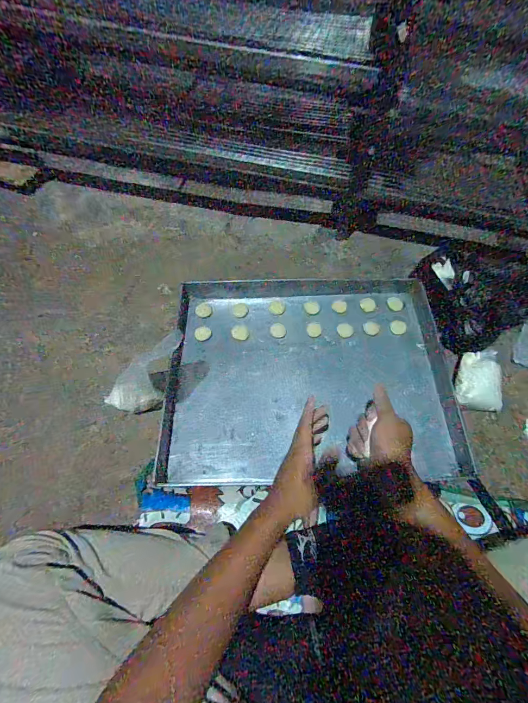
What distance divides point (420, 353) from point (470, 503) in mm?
281

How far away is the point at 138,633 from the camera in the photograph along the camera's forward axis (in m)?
0.384

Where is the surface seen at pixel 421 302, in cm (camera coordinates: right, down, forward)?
(33.2, -10.2, 72.5)

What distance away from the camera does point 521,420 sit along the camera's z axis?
0.640 meters

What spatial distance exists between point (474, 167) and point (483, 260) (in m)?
0.175

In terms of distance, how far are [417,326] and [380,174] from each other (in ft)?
1.134

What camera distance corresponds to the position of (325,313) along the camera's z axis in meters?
0.743

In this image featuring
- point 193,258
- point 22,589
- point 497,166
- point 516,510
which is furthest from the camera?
point 193,258

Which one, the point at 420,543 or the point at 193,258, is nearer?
the point at 420,543

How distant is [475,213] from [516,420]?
0.408m

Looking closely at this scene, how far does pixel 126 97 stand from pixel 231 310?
498mm

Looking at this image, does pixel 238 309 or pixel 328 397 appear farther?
pixel 238 309

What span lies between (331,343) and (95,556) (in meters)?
0.528

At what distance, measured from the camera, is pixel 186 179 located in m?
0.881

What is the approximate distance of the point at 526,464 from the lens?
1.991ft

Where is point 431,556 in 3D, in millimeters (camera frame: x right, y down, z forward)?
(194, 239, 390)

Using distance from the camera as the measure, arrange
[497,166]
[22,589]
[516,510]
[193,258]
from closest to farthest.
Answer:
[22,589]
[516,510]
[497,166]
[193,258]

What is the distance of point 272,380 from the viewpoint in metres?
0.678

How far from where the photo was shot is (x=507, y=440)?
627mm

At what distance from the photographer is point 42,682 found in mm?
343

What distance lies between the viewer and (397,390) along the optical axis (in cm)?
65.9

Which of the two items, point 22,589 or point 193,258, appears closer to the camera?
point 22,589

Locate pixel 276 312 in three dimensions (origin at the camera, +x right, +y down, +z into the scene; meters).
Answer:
(0.026, -0.084, 0.745)
